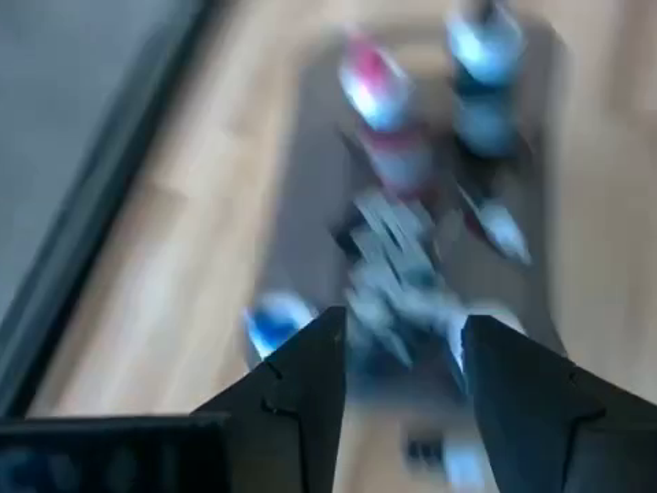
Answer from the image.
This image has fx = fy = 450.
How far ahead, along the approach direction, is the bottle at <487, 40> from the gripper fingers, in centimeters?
13.4
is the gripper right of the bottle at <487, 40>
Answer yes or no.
no
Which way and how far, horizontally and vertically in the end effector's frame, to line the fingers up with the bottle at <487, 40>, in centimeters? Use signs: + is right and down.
(4.6, -7.7)
